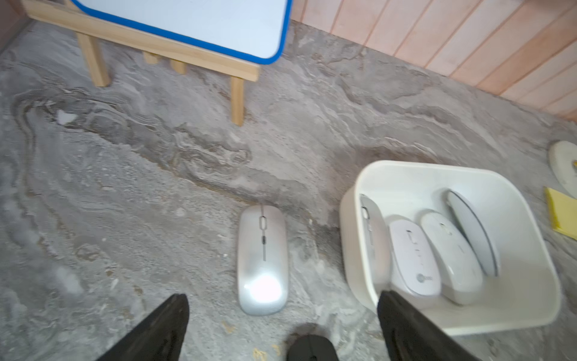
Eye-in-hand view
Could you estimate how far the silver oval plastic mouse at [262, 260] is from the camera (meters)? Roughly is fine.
About 0.21 m
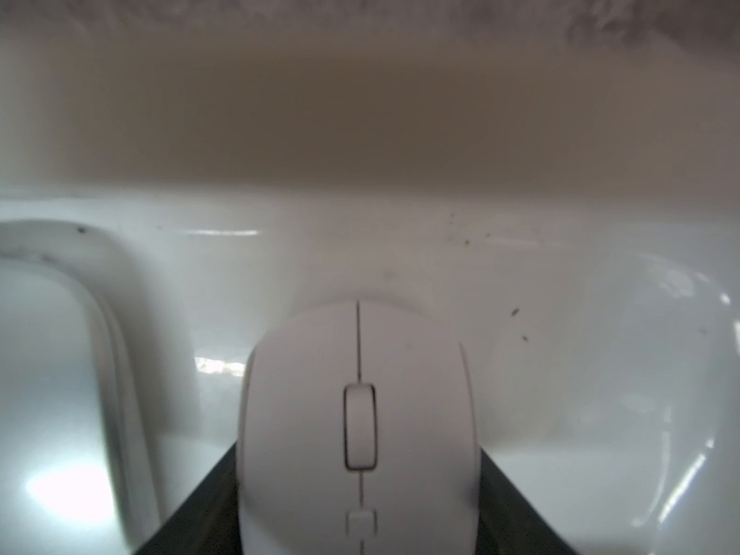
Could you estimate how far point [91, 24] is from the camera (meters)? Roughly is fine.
About 0.07 m
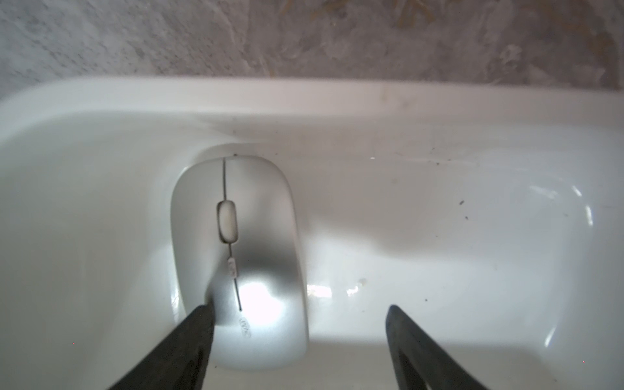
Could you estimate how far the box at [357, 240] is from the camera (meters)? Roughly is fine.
About 0.11 m
